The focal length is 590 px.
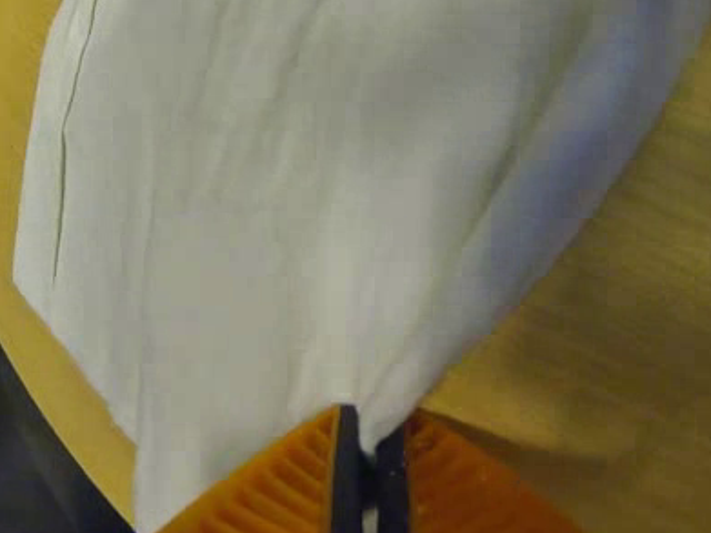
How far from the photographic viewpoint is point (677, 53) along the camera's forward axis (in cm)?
9.4

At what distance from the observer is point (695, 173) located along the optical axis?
0.100 m

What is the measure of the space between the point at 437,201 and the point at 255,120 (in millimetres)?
72

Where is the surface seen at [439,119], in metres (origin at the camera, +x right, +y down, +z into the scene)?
(0.020, -0.039, 0.132)

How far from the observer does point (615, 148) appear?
0.361ft

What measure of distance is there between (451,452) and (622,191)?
0.077 m

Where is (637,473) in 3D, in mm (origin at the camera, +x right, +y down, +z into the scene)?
(63, 58, 117)

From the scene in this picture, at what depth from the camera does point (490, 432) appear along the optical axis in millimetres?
139

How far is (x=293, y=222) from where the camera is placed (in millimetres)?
169

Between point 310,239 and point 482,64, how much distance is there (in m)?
0.074

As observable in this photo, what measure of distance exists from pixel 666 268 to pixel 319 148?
0.318 feet

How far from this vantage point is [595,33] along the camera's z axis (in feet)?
0.333

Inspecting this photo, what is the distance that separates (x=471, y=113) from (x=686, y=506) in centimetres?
11.9

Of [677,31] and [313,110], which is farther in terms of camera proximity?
[313,110]

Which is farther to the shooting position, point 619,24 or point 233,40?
point 233,40

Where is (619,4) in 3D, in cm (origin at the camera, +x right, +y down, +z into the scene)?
(5.3, -5.7, 9.6)

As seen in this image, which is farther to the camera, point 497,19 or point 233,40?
point 233,40

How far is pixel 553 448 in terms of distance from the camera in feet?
0.425

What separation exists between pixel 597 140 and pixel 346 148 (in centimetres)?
6.7

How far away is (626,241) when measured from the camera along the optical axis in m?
0.113

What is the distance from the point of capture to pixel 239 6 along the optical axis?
17.2cm
